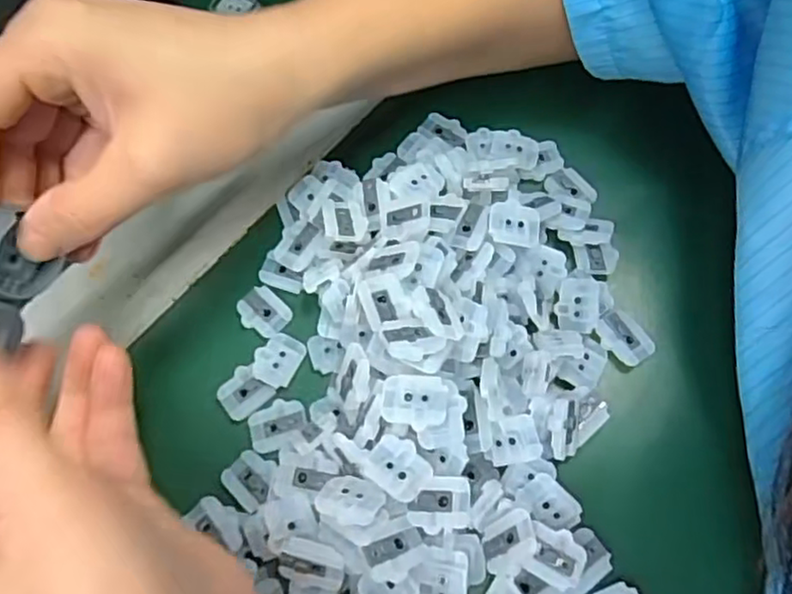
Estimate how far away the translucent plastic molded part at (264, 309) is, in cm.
26.9
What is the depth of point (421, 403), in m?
0.210
